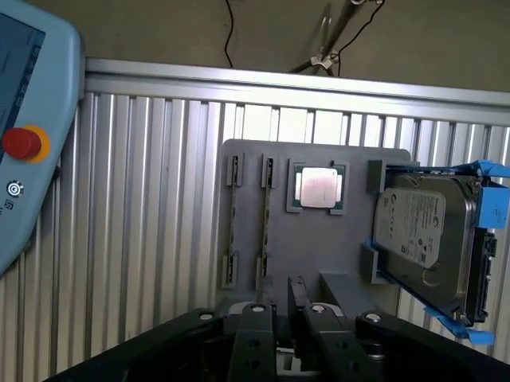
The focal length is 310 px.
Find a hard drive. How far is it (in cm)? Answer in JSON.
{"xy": [436, 252], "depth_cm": 23.2}
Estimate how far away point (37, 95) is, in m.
0.301
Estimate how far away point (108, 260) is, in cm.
36.1
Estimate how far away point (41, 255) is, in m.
0.360
